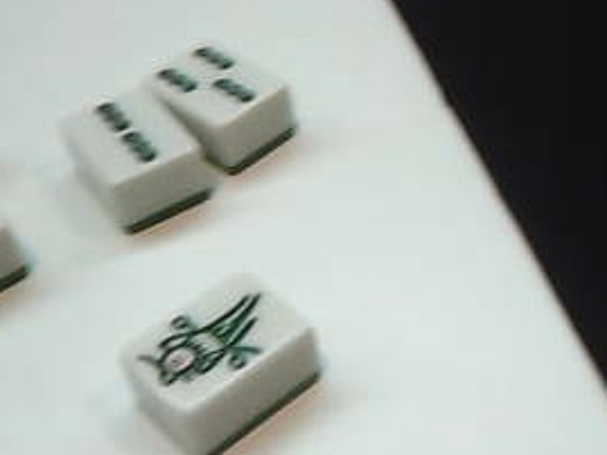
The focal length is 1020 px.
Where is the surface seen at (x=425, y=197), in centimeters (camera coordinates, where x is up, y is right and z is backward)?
(1.0, 4.0, -33.5)

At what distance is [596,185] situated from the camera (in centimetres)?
32.7

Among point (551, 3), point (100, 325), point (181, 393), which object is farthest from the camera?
point (551, 3)

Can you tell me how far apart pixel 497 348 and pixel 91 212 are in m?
0.145

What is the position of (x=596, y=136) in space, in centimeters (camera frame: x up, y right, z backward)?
(3.1, 10.0, -34.4)

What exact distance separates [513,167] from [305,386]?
4.31 inches

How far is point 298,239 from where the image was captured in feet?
1.075

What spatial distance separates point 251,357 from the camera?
0.873 feet

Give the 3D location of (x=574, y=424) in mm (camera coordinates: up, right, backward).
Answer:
(-52, 71, -264)

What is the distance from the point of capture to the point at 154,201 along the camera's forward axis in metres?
0.335

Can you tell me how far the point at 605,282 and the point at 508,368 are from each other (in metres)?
0.043

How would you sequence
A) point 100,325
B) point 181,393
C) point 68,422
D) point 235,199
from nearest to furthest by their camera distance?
point 181,393, point 68,422, point 100,325, point 235,199

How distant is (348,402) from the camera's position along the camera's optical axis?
27.8cm

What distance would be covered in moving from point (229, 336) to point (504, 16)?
0.651ft

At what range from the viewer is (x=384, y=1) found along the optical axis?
0.423 meters

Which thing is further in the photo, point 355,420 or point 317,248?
point 317,248

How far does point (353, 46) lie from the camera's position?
403 mm

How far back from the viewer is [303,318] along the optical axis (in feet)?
0.899

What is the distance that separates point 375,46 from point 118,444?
195 millimetres

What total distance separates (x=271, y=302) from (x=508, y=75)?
0.490 feet

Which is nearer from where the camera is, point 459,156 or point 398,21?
point 459,156

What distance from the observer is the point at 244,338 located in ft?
0.888

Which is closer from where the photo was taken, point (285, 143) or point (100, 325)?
point (100, 325)
